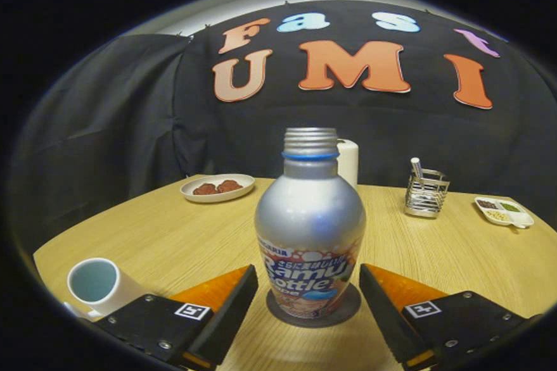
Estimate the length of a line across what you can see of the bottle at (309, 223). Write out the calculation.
Actual span ≈ 6.5 cm
Edges: (255, 223), (365, 223)
Apparent span = 365 - 255 = 110 px
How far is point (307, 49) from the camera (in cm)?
54.8
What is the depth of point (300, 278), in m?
0.122
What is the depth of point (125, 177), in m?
0.638
